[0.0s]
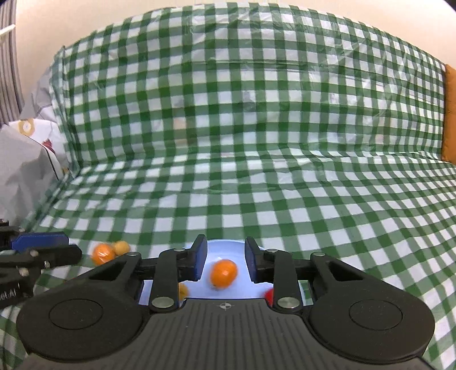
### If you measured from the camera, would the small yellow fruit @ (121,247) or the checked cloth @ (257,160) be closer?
the small yellow fruit

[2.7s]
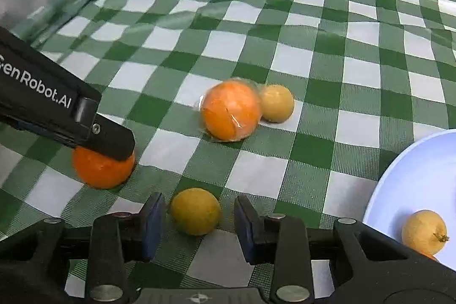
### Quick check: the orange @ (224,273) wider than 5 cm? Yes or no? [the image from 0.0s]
no

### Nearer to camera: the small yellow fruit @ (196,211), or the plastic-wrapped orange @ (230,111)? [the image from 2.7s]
the small yellow fruit

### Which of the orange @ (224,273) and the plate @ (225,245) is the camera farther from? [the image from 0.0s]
the plate

